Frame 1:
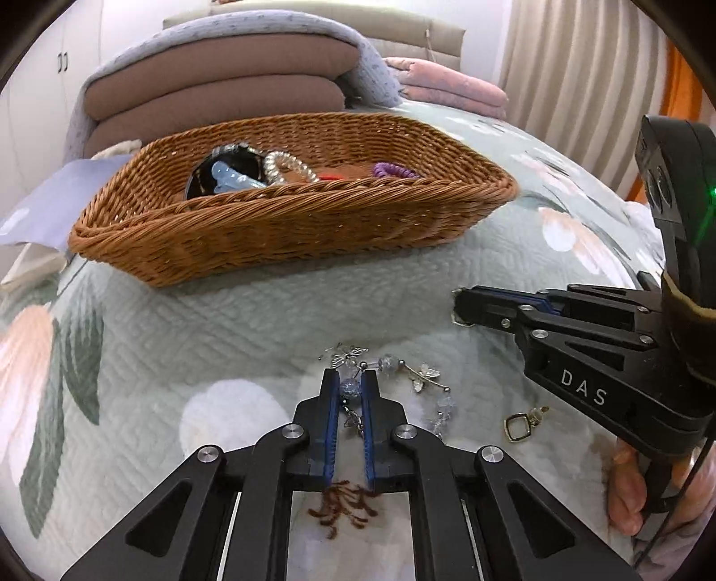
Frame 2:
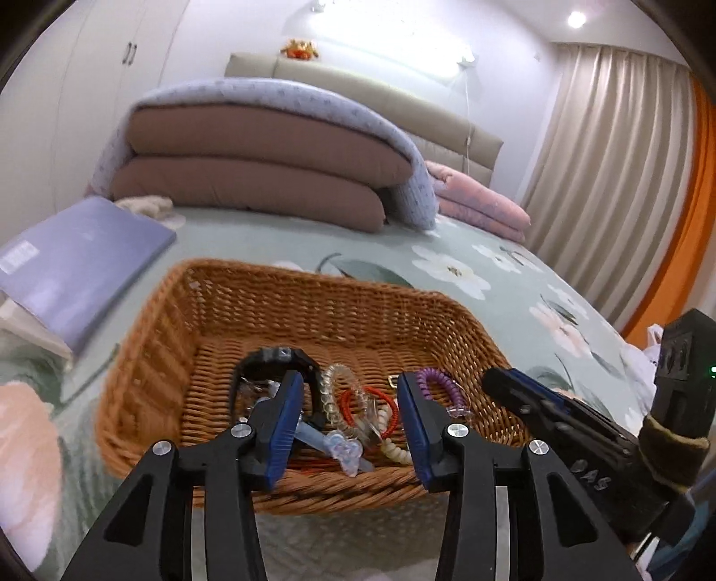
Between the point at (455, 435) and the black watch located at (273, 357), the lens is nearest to the point at (455, 435).
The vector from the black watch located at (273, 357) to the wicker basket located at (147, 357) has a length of 3.1 inches.
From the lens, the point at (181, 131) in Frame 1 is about 15.8 inches away.
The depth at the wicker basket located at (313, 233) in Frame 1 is 5.7 inches.
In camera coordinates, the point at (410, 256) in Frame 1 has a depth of 7.3 inches.
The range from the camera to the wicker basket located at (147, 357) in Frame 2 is 5.1 inches.
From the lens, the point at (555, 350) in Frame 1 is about 3.3 inches away.
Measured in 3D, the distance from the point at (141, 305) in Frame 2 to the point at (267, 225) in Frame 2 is 11.6 inches.
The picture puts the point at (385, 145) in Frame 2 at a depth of 20.8 inches.
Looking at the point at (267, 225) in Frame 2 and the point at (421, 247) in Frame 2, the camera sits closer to the point at (267, 225) in Frame 2.
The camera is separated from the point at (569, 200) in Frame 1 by 13.9 inches.
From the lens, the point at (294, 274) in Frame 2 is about 9.2 inches away.
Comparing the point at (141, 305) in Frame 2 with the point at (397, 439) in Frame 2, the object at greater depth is the point at (141, 305) in Frame 2.
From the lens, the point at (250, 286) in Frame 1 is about 6.1 inches away.
